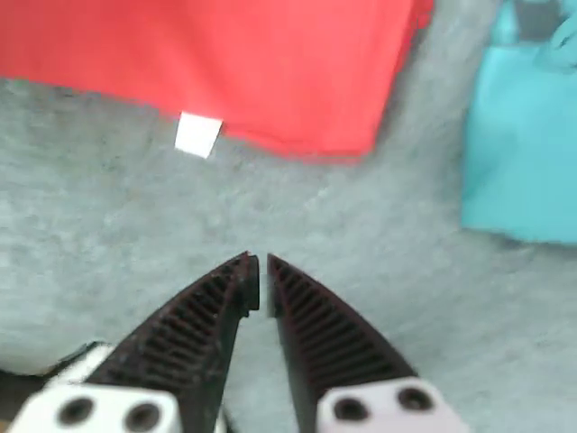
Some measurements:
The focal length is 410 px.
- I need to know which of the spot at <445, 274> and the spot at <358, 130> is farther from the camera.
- The spot at <445, 274> is more distant.
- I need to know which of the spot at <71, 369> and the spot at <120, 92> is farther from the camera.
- The spot at <71, 369> is more distant.
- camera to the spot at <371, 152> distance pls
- Around 20.8 centimeters.
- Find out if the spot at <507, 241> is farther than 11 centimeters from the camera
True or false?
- true
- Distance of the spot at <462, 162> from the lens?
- I'd say 20.8 centimeters.
